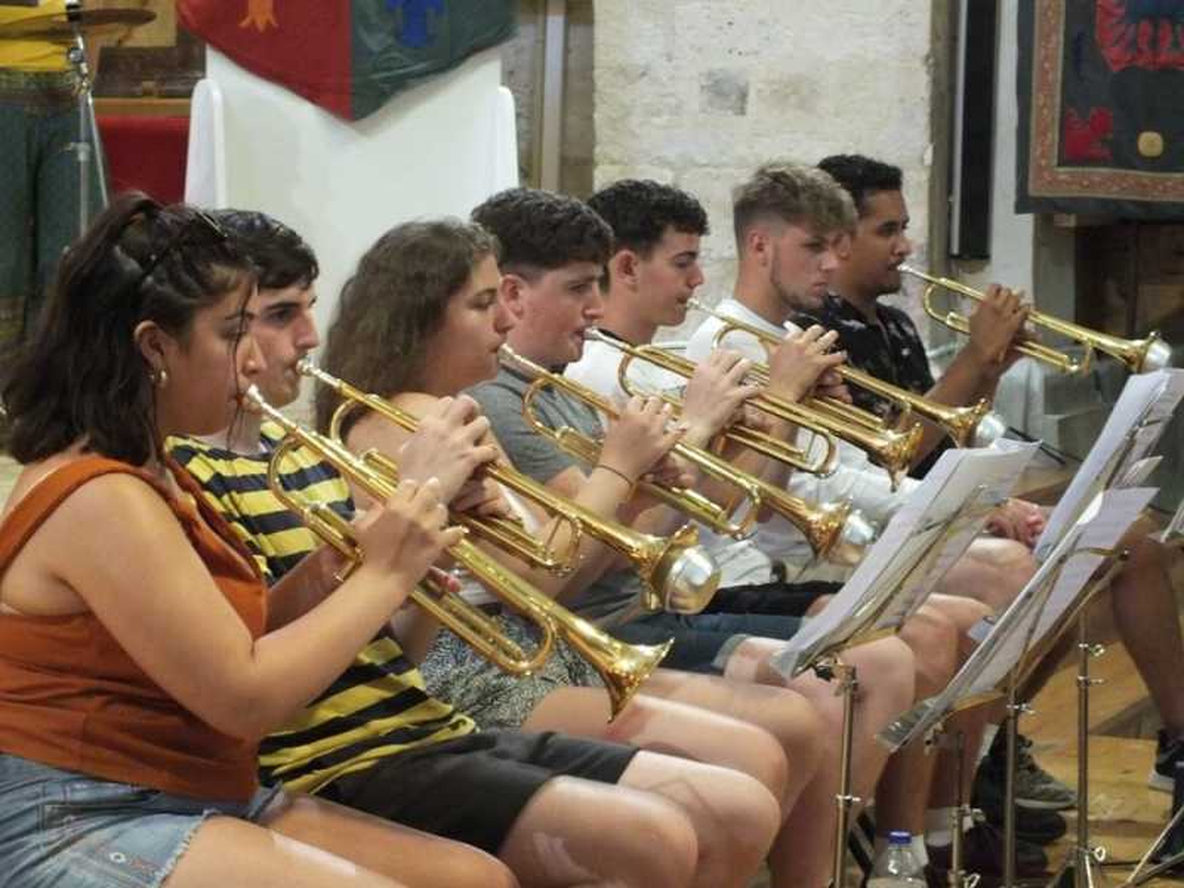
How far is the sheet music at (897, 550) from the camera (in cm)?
382.0
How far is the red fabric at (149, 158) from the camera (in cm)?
960.2
